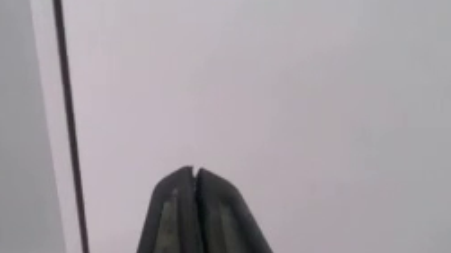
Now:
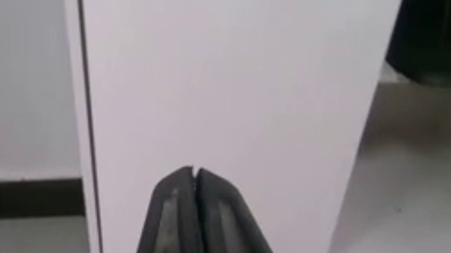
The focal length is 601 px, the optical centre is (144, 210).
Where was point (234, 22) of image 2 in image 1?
[291, 168]
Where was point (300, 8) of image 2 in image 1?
[387, 149]
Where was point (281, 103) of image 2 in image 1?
out of view
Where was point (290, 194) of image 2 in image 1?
out of view
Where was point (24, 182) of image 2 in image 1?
out of view
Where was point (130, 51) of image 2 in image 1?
[143, 205]
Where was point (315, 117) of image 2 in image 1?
out of view
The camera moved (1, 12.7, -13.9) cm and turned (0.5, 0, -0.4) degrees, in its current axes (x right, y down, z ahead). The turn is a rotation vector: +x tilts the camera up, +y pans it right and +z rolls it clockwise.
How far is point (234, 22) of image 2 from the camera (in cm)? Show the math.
Match in image 1: (291, 168)
Lens distortion: small
With the camera's turn undone = (291, 168) rotated by (-0.5, 0, 0.4) degrees = (291, 174)
Shift in y = 174 - 22 = 152 px
Pixels from centre = 174 - 210 = -36 px
Depth = (focal length * move down - pixels from centre * move ahead) / shift = (601 * 12.7 - (-36) * (-13.9)) / 152 = (7632.7 - 500.4) / 152 = 7132.3 / 152 = 46.9 cm
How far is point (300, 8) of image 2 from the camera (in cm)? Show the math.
Match in image 1: (387, 149)
Lens distortion: small
With the camera's turn undone = (387, 149) rotated by (-0.5, 0, 0.4) degrees = (387, 156)
Shift in y = 156 - 8 = 148 px
Pixels from centre = 156 - 210 = -54 px
Depth = (focal length * move down - pixels from centre * move ahead) / shift = (601 * 12.7 - (-54) * (-13.9)) / 148 = (7632.7 - 750.6) / 148 = 6882.1 / 148 = 46.5 cm
